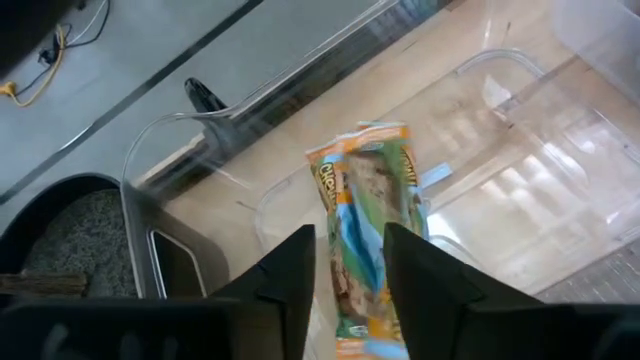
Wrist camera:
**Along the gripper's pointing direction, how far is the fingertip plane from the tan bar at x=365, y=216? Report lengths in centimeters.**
8.6 centimeters

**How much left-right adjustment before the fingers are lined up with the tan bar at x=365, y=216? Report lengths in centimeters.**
1.6 centimeters right

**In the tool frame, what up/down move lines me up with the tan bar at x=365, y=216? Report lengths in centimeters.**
3.2 centimeters down

